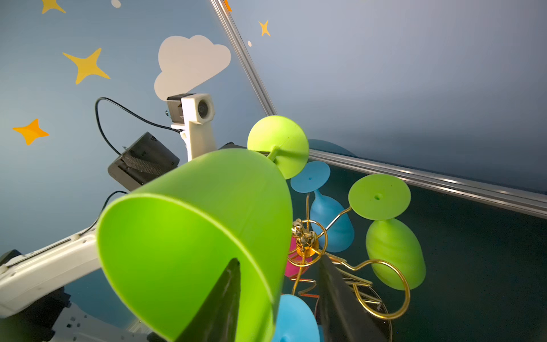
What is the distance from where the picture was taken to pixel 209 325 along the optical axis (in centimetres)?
6.1

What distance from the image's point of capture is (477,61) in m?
0.338

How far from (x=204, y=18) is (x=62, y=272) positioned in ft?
2.445

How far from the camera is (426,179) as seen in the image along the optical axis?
0.495 m

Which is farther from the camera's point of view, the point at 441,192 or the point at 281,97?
the point at 281,97

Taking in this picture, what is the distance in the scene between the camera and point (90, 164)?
57.5cm

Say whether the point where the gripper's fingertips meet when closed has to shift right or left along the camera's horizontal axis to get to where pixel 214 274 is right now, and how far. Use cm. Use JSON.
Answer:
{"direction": "left", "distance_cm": 3.7}

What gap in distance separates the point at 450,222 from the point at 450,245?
0.057m

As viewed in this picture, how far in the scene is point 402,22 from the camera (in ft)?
1.221

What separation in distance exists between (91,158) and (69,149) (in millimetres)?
52

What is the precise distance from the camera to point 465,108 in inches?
15.42

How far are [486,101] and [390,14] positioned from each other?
24.1 cm

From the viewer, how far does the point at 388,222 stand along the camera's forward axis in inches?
11.13

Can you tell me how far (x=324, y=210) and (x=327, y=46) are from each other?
40.0 centimetres

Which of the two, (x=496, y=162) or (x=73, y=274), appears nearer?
(x=73, y=274)

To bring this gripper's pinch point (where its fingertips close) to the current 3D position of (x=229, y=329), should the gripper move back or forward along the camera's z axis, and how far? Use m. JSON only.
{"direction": "back", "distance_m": 0.018}

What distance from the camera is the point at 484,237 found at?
41.9 cm

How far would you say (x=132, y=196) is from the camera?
8.0 centimetres

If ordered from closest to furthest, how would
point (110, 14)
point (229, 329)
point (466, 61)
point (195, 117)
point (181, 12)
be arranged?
point (229, 329) → point (195, 117) → point (466, 61) → point (110, 14) → point (181, 12)

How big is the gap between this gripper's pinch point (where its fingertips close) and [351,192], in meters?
0.220

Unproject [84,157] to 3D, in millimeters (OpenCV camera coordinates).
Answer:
(-562, 3, 564)

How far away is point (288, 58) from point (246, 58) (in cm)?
22.7

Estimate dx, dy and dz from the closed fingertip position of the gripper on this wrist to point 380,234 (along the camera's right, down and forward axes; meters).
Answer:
(0.159, 0.059, 0.193)

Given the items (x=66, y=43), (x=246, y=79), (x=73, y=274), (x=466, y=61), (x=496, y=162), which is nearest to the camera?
(x=73, y=274)

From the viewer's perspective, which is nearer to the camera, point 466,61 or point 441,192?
point 466,61

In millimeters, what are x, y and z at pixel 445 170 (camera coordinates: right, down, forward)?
(444, 34, 502)

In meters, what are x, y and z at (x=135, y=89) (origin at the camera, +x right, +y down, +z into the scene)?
(-0.444, -0.198, 0.608)
